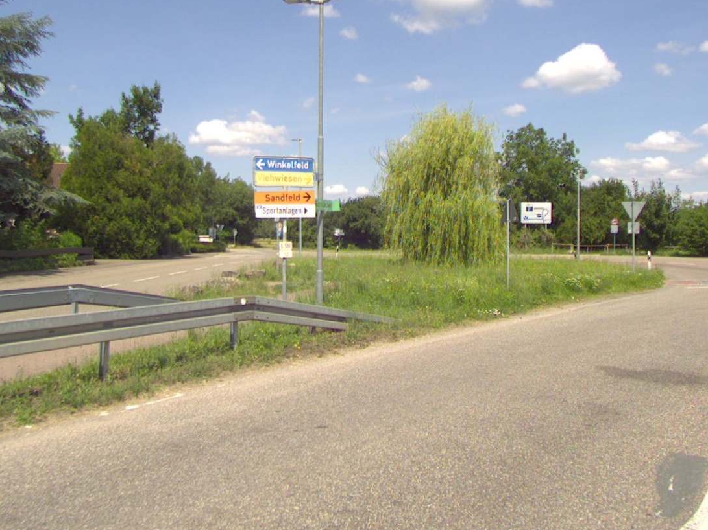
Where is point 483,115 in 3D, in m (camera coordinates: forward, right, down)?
(38.80, 7.62, -8.63)

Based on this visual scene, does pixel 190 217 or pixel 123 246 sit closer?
pixel 123 246

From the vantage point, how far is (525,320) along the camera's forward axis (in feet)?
42.1

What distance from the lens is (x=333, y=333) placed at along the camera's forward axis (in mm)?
9612

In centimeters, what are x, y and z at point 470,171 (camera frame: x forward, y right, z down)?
(3708, 655, -516)

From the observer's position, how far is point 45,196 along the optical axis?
30.9 meters

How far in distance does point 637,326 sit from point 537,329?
6.30ft

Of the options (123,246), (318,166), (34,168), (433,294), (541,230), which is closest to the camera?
(318,166)

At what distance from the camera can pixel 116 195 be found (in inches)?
1635

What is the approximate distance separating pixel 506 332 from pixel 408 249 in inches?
1086

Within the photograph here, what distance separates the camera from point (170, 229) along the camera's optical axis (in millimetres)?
54192

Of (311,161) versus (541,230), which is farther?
(541,230)

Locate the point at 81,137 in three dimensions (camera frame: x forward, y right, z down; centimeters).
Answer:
(4186, -1844, -833)

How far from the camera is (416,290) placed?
1484 centimetres

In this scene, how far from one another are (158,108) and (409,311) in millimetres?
54070

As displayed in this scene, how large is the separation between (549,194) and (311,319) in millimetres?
74996

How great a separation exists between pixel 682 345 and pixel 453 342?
129 inches

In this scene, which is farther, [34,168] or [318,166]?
[34,168]

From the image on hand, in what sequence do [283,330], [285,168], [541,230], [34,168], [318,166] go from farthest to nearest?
[541,230]
[34,168]
[318,166]
[285,168]
[283,330]

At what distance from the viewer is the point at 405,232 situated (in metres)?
37.2

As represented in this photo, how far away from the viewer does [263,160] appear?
999 centimetres

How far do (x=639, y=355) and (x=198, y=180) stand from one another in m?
59.5

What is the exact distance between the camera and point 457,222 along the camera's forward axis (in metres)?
35.4
